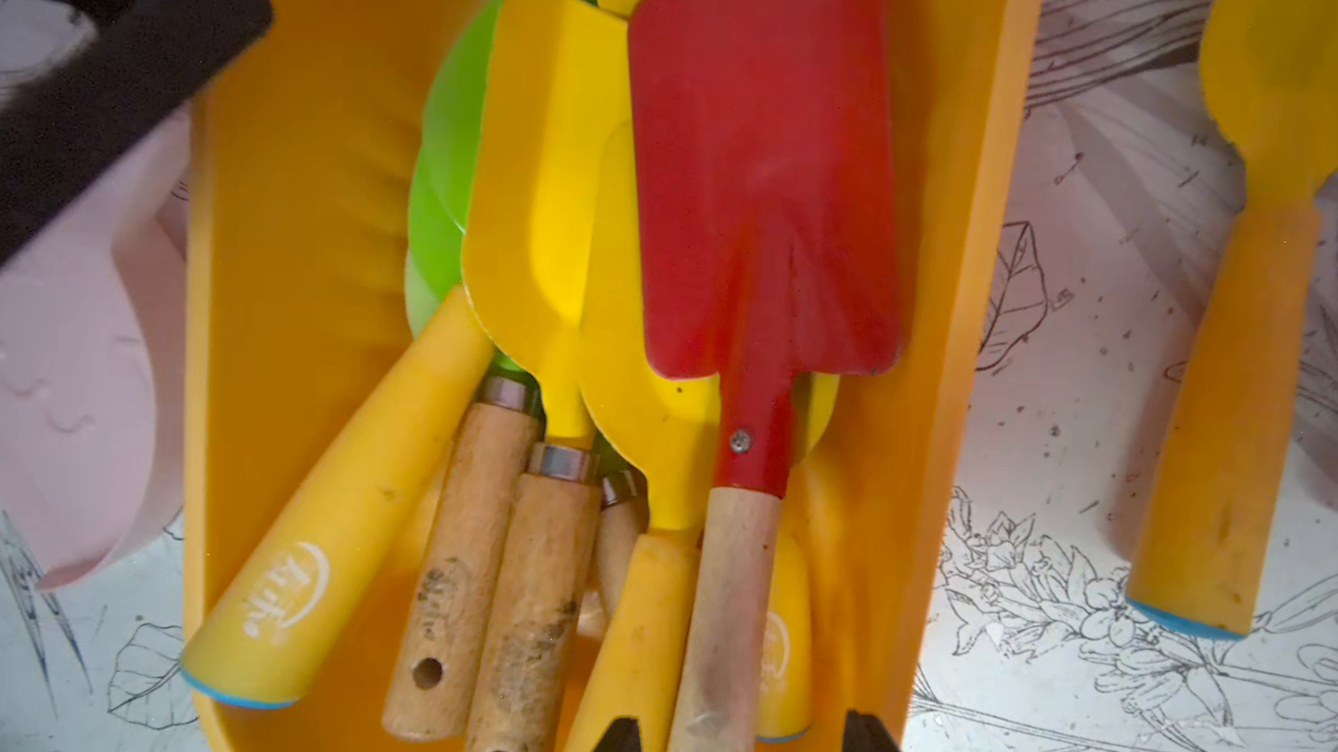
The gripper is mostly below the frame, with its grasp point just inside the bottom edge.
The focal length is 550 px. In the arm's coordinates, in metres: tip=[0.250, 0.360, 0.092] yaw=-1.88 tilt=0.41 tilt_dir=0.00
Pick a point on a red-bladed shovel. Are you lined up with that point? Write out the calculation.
Red-bladed shovel: pixel (760, 174)
Where the gripper would land: (756, 705)
Offset right in the image ≈ -0.002 m
Offset up in the image ≈ 0.103 m
Image right, in the arm's axes = (cos(yaw), sin(yaw)) = (cos(-1.88), sin(-1.88)) = (-0.304, -0.953)
Image up, in the arm's axes = (-sin(yaw), cos(yaw)) = (0.953, -0.304)
Move = offset right × image right + offset up × image up = -0.002 × (-0.304, -0.953) + 0.103 × (0.953, -0.304) = (0.099, -0.029) m
Goal = tip + move = (0.250, 0.360) + (0.099, -0.029) = (0.349, 0.331) m
Length of the move = √(0.099² + (-0.029)²) = 0.103 m
Lined up (within 0.02 m)? 0.103 ≥ 0.02, so no
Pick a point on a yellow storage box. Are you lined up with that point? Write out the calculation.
Yellow storage box: pixel (300, 217)
Where the gripper would land: (756, 705)
Offset right in the image ≈ -0.114 m
Offset up in the image ≈ 0.097 m
Image right, in the arm's axes = (cos(yaw), sin(yaw)) = (cos(-1.88), sin(-1.88)) = (-0.304, -0.953)
Image up, in the arm's axes = (-sin(yaw), cos(yaw)) = (0.953, -0.304)
Move = offset right × image right + offset up × image up = -0.114 × (-0.304, -0.953) + 0.097 × (0.953, -0.304) = (0.127, 0.079) m
Goal = tip + move = (0.250, 0.360) + (0.127, 0.079) = (0.377, 0.439) m
Length of the move = √(0.127² + 0.079²) = 0.150 m
Lined up (within 0.02 m)? 0.150 ≥ 0.02, so no
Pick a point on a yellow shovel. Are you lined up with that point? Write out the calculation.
Yellow shovel: pixel (1240, 384)
Where the gripper would land: (756, 705)
Offset right in the image ≈ 0.114 m
Offset up in the image ≈ 0.061 m
Image right, in the arm's axes = (cos(yaw), sin(yaw)) = (cos(-1.88), sin(-1.88)) = (-0.304, -0.953)
Image up, in the arm's axes = (-sin(yaw), cos(yaw)) = (0.953, -0.304)
Move = offset right × image right + offset up × image up = 0.114 × (-0.304, -0.953) + 0.061 × (0.953, -0.304) = (0.023, -0.127) m
Goal = tip + move = (0.250, 0.360) + (0.023, -0.127) = (0.273, 0.233) m
Length of the move = √(0.023² + (-0.127)²) = 0.129 m
Lined up (within 0.02 m)? 0.129 ≥ 0.02, so no
